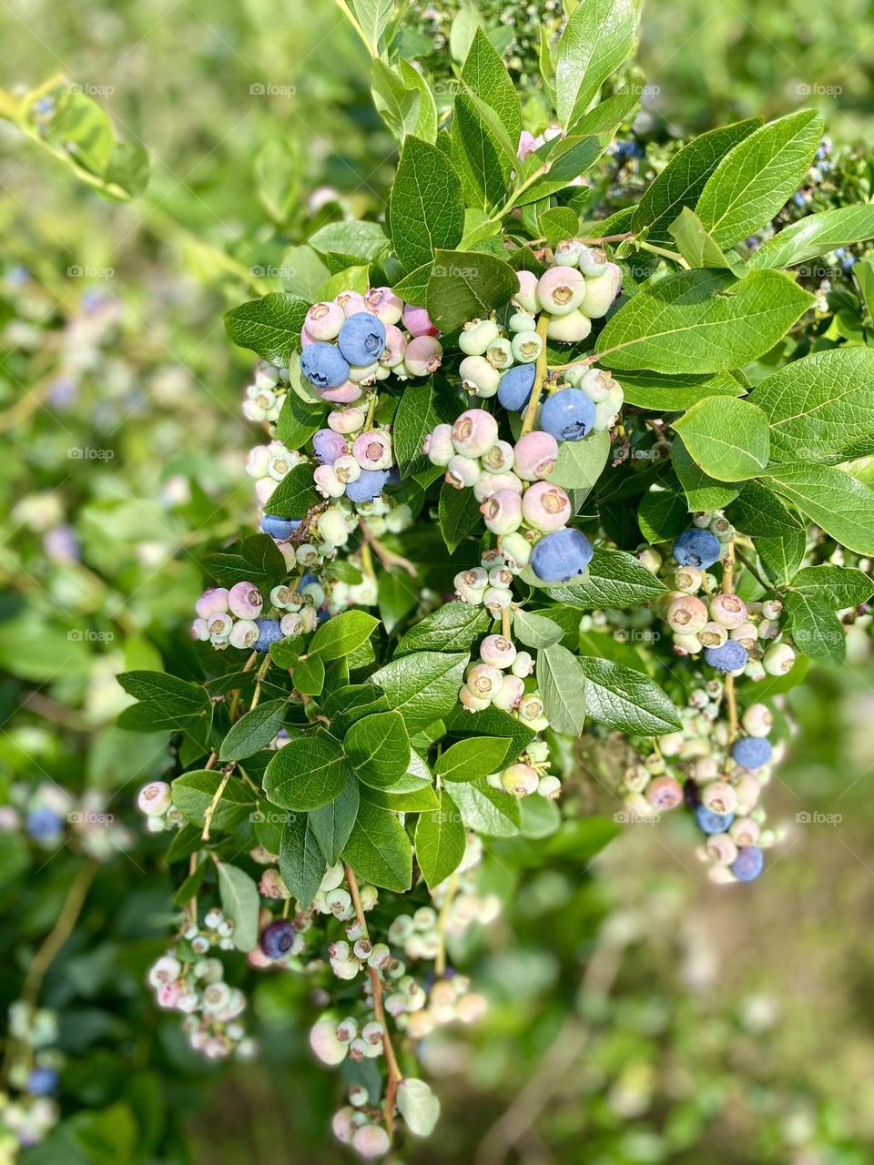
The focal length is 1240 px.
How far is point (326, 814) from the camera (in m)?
0.321
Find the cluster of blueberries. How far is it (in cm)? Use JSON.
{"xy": [366, 342], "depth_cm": 29.6}
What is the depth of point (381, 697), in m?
0.313
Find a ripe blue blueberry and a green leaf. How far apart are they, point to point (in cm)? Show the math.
Ripe blue blueberry: pixel (561, 556), depth: about 28.3 cm
Green leaf: pixel (703, 321), depth: about 28.9 cm
Difference in the image plane: about 6.4 cm
Depth difference = 28.9 - 28.3 = 0.6 cm
Straight-line distance = sqrt(difference in the image plane^2 + depth difference^2) = sqrt(6.4^2 + 0.6^2) = 6.4 cm
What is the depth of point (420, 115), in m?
0.327
